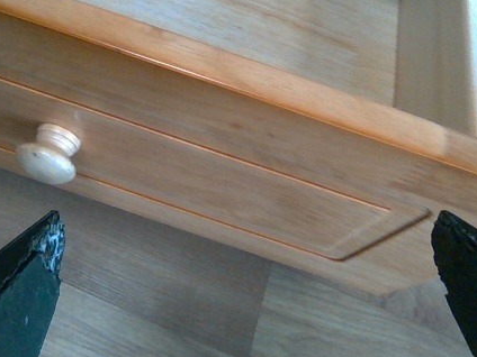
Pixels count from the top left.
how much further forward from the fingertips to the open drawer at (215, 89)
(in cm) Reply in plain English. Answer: I'd say 4.6 centimetres.
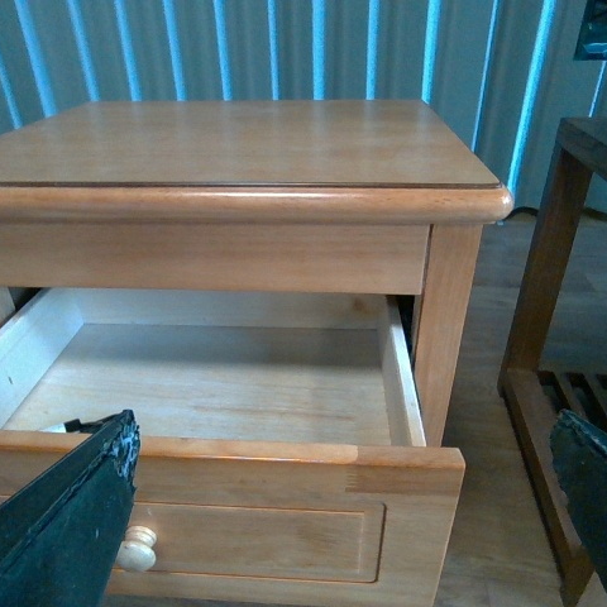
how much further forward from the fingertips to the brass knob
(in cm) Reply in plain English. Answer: I'd say 10.2 centimetres.
